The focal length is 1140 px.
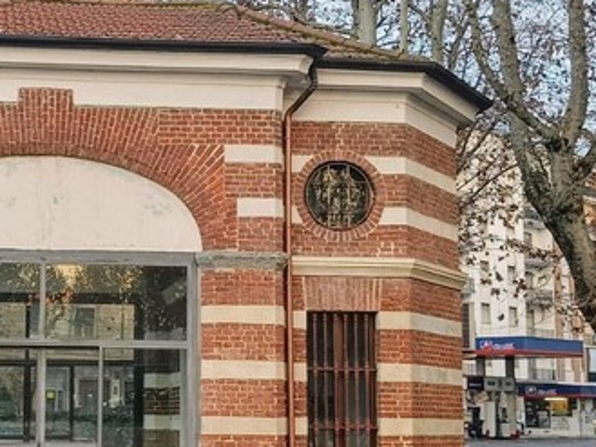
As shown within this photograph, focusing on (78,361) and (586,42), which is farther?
(586,42)

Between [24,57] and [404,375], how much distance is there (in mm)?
5568

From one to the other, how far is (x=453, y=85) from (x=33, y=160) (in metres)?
5.24

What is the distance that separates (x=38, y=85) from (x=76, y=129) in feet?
2.06

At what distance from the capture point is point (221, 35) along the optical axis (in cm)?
1319

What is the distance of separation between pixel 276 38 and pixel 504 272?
60844mm

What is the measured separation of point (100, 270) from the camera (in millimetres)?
12561

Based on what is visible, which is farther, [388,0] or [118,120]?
[388,0]

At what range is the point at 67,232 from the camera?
12.5m

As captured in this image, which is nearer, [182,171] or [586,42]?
[182,171]

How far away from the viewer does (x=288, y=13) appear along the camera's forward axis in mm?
24395

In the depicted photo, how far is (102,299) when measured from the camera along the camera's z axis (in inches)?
495

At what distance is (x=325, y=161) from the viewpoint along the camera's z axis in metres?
13.5

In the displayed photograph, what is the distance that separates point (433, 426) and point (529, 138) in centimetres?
523

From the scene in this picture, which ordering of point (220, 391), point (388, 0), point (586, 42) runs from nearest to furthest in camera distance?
point (220, 391) < point (586, 42) < point (388, 0)

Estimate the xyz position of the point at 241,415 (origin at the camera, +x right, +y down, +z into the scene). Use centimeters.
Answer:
(-61, 208, 1225)

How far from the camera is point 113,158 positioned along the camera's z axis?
1263 centimetres

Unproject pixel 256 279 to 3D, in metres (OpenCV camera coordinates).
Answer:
(-0.46, 0.62, 12.56)

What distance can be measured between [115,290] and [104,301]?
17 cm

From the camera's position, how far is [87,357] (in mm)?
12524

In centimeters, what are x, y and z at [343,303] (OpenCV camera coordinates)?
(52, 92, 1319)

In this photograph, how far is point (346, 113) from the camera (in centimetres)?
1363

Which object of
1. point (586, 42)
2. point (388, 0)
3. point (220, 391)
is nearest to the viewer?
point (220, 391)
